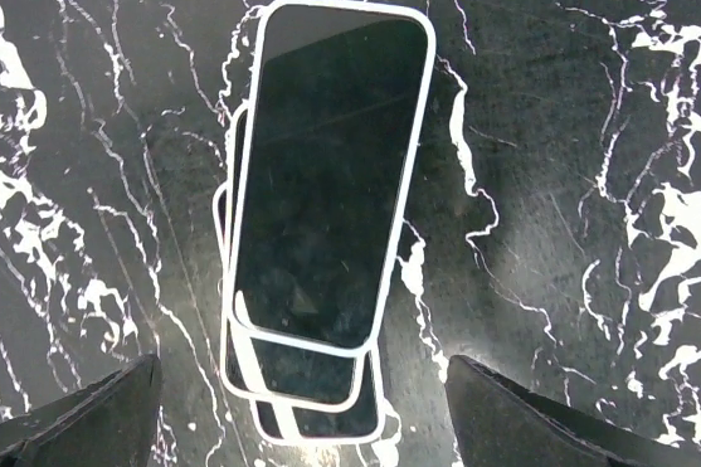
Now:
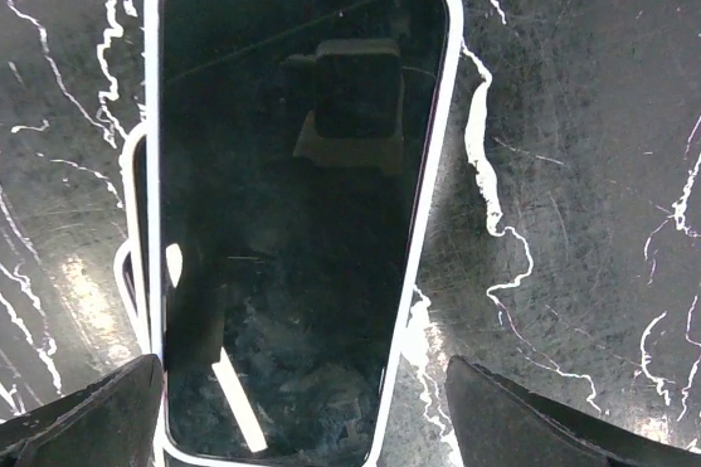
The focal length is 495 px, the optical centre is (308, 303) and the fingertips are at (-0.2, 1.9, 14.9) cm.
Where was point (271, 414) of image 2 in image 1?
[304, 298]
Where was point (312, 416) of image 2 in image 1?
[332, 300]
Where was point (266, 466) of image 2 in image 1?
[297, 339]
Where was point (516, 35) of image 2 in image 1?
[482, 62]
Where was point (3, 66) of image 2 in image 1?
[164, 73]
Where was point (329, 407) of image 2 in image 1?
[343, 294]
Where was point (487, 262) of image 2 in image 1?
[466, 215]
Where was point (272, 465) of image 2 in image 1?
[302, 338]
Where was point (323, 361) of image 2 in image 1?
[342, 259]
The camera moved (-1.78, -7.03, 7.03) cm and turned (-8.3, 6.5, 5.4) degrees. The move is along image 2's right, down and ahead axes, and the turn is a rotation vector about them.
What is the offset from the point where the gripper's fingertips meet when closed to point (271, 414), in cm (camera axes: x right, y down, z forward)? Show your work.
Same point in image 1: (304, 298)
Lens distortion: small
Corrected for the turn = (304, 298) rotated by (8.3, -6.5, -5.4) degrees = (243, 228)
Shift in y = 228 - 414 = -186 px
Pixels from centre = 228 - 303 = -75 px
Depth = (focal length * move down - pixels from centre * move ahead) / shift = (495 * (-7.03) - (-75) * 7.03) / (-186) = (-3479.85 - (-527.25)) / (-186) = -2952.6 / (-186) = 15.9 cm
Right of the camera = (x - centre x) * depth / focal length = (271 - 308) * 15.9 / 495 = -1.2 cm
Down from the camera = (y - centre y) * depth / focal length = (414 - 303) * 15.9 / 495 = 3.6 cm
From the fingertips = (right, down, depth) - fingertips = (-1.2, 3.6, 15.9) - (-0.2, 1.9, 14.9) = (-1.0, 1.7, 1.0) cm
Would the fingertips close on that exact spot? no
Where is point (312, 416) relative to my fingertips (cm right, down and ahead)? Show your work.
Same point in image 1: (332, 300)
Lens distortion: small
Corrected for the turn = (332, 300) rotated by (8.3, -6.5, -5.4) degrees = (272, 228)
Shift in y = 228 - 416 = -188 px
Pixels from centre = 228 - 303 = -75 px
Depth = (focal length * move down - pixels from centre * move ahead) / shift = (495 * (-7.03) - (-75) * 7.03) / (-188) = (-3479.85 - (-527.25)) / (-188) = -2952.6 / (-188) = 15.7 cm
Right of the camera = (x - centre x) * depth / focal length = (312 - 308) * 15.7 / 495 = 0.1 cm
Down from the camera = (y - centre y) * depth / focal length = (416 - 303) * 15.7 / 495 = 3.6 cm
From the fingertips = (right, down, depth) - fingertips = (0.1, 3.6, 15.7) - (-0.2, 1.9, 14.9) = (0.3, 1.7, 0.8) cm
Would the fingertips close on that exact spot? maybe
